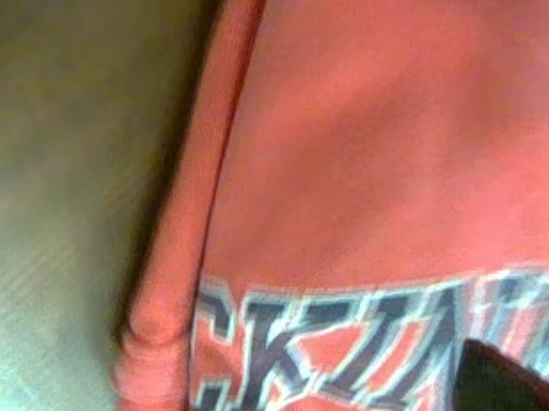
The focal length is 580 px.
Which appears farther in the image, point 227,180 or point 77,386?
point 77,386

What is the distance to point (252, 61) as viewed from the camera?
0.410ft

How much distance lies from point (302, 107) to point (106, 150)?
4.4 centimetres

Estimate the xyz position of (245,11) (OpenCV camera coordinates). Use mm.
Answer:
(-6, -41, 120)

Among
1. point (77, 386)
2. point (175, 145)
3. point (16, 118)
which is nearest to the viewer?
point (16, 118)

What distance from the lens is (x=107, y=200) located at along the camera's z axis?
13.0 cm

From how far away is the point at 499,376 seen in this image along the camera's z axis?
0.280 ft

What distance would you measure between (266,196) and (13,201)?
2.20 inches

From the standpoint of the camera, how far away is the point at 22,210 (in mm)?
121

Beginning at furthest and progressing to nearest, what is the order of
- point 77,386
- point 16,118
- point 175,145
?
point 77,386
point 175,145
point 16,118

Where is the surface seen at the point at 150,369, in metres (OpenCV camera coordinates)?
(-0.034, 0.044, 0.157)

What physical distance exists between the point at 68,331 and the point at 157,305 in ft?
0.076

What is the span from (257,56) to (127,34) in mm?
28

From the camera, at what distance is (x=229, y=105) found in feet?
0.416

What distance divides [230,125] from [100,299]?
5.5 cm

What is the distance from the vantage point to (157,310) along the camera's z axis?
5.81 inches

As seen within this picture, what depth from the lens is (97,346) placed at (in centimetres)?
14.9

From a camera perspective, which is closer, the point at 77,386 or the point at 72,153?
the point at 72,153

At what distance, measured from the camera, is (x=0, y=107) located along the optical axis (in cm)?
10.8

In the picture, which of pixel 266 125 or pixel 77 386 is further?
pixel 77 386

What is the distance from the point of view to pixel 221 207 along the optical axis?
13.4 centimetres

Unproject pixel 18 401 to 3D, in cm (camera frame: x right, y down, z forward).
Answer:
(-6.6, 5.0, 14.5)

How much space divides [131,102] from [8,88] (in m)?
0.025
